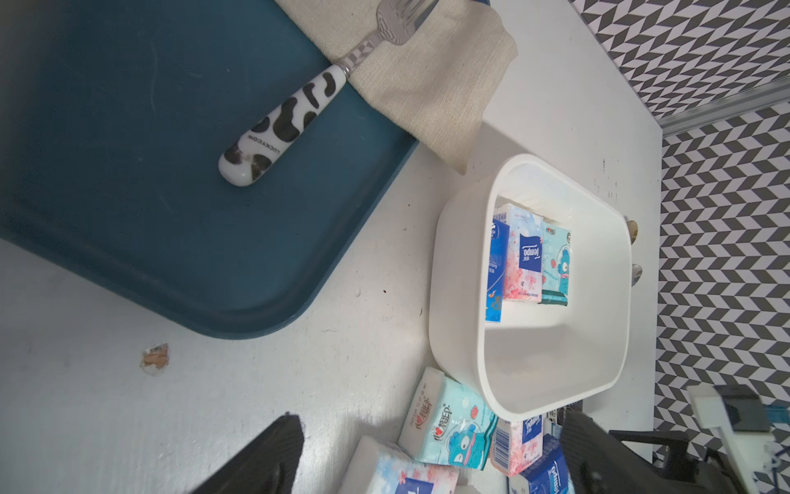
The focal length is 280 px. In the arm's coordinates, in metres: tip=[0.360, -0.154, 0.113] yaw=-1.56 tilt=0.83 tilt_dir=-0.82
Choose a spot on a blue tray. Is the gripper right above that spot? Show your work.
Blue tray: at (128, 192)
Spot straight below the gripper: (319, 356)
Gap right in the image ≈ -0.082 m
Gap up in the image ≈ 0.079 m
Image right, in the arm's axes = (cos(yaw), sin(yaw)) = (cos(-1.56), sin(-1.56)) = (0.011, -1.000)
Image up, in the arm's axes = (-sin(yaw), cos(yaw)) = (1.000, 0.011)
Move = gap right × image right + gap up × image up = -0.082 × (0.011, -1.000) + 0.079 × (1.000, 0.011) = (0.078, 0.083) m
New position = tip + move = (0.360, -0.154) + (0.078, 0.083) = (0.438, -0.071) m
Length of the move = √(0.078² + 0.083²) = 0.114 m
Lined up (within 0.02 m)? 0.114 ≥ 0.02, so no
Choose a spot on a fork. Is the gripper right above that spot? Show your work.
Fork: at (298, 111)
Spot straight below the gripper: (319, 356)
Gap right in the image ≈ -0.020 m
Gap up in the image ≈ 0.124 m
Image right, in the arm's axes = (cos(yaw), sin(yaw)) = (cos(-1.56), sin(-1.56)) = (0.011, -1.000)
Image up, in the arm's axes = (-sin(yaw), cos(yaw)) = (1.000, 0.011)
Move = gap right × image right + gap up × image up = -0.020 × (0.011, -1.000) + 0.124 × (1.000, 0.011) = (0.124, 0.021) m
New position = tip + move = (0.360, -0.154) + (0.124, 0.021) = (0.484, -0.133) m
Length of the move = √(0.124² + 0.021²) = 0.126 m
Lined up (within 0.02 m)? 0.126 ≥ 0.02, so no
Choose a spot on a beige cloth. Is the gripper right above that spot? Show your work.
Beige cloth: at (426, 64)
Spot straight below the gripper: (319, 356)
Gap right in the image ≈ 0.063 m
Gap up in the image ≈ 0.181 m
Image right, in the arm's axes = (cos(yaw), sin(yaw)) = (cos(-1.56), sin(-1.56)) = (0.011, -1.000)
Image up, in the arm's axes = (-sin(yaw), cos(yaw)) = (1.000, 0.011)
Move = gap right × image right + gap up × image up = 0.063 × (0.011, -1.000) + 0.181 × (1.000, 0.011) = (0.182, -0.061) m
New position = tip + move = (0.360, -0.154) + (0.182, -0.061) = (0.542, -0.215) m
Length of the move = √(0.182² + (-0.061)²) = 0.192 m
Lined up (within 0.02 m)? 0.192 ≥ 0.02, so no
